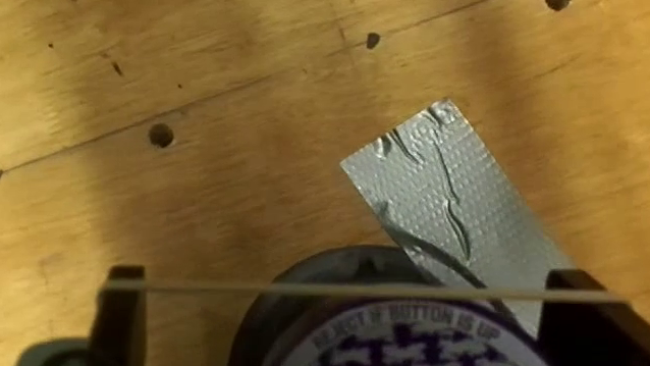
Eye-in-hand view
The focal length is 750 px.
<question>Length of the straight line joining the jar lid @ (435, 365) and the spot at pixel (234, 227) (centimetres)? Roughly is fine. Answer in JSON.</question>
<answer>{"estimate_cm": 14}</answer>
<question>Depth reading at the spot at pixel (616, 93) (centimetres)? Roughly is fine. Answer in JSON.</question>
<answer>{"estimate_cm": 30}</answer>
